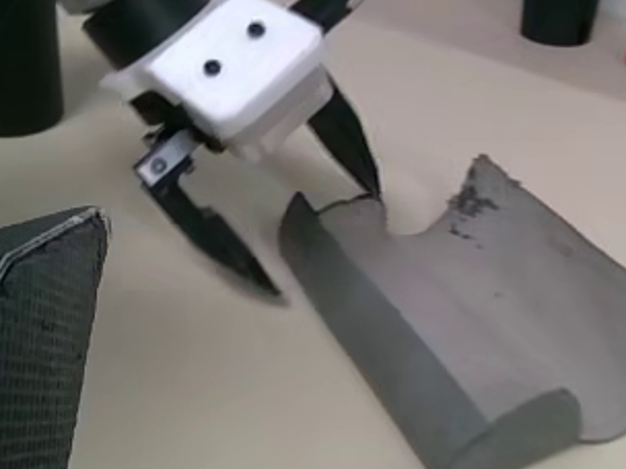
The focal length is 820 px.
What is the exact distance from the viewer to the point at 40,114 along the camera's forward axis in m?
0.499

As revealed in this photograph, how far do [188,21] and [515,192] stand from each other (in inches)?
7.14

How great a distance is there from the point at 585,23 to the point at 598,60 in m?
0.041

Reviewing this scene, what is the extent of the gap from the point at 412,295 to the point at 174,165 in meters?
0.114

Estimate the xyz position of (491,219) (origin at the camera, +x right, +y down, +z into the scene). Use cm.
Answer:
(8.6, -0.8, 38.7)

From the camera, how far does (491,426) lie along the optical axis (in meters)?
0.267

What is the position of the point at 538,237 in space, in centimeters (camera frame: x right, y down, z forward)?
(10.3, 0.1, 36.9)

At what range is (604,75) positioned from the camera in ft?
2.047

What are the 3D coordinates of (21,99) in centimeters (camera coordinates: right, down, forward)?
(-17.6, -8.2, 48.5)

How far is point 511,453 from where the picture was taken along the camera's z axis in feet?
0.917

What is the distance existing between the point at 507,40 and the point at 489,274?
0.374m

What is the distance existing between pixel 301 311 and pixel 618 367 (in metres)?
0.133

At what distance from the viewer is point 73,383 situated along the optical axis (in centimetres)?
9.0

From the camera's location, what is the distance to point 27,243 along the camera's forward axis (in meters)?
0.080

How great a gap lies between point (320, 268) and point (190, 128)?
0.086 metres

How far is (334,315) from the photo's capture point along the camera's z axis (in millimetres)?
346

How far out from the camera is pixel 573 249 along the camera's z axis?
0.354m

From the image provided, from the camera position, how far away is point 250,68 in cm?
27.4
